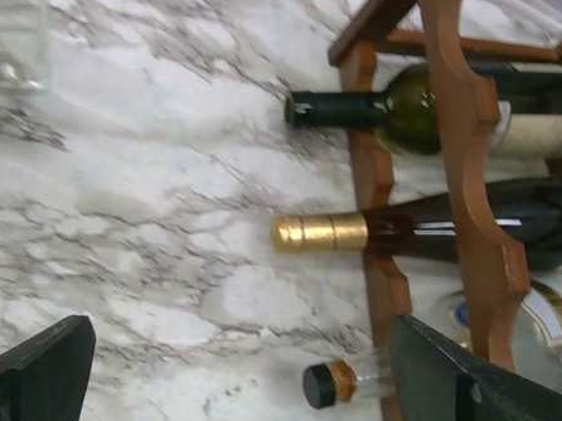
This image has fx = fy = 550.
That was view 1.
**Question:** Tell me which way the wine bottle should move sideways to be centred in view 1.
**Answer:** left

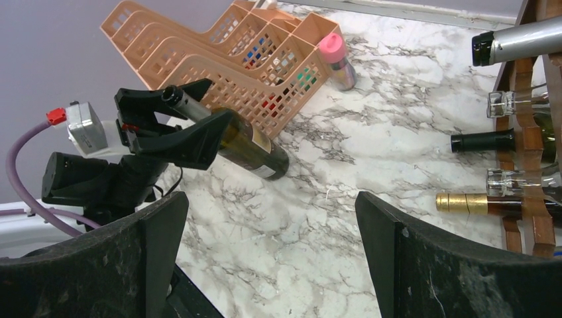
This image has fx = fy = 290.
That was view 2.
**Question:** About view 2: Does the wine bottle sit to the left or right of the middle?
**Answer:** right

